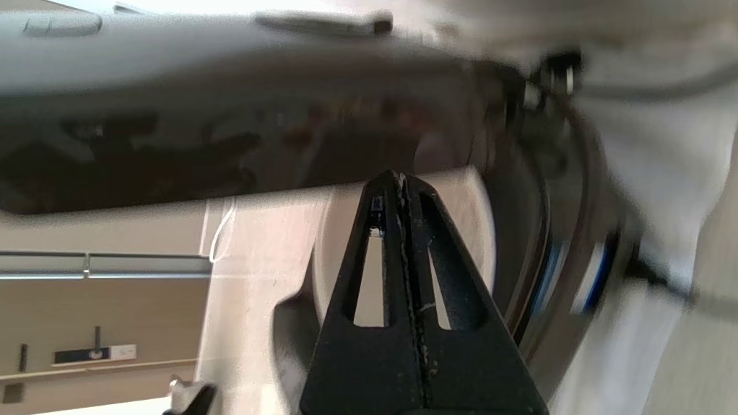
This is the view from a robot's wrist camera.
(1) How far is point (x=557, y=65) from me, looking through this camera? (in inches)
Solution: 18.0 in
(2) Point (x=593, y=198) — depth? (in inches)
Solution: 11.6 in
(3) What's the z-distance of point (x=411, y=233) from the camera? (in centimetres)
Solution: 9.8 cm
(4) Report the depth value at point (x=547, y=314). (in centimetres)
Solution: 30.5 cm
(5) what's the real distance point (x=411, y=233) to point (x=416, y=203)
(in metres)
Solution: 0.010 m
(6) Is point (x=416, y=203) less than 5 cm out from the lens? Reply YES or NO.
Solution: NO
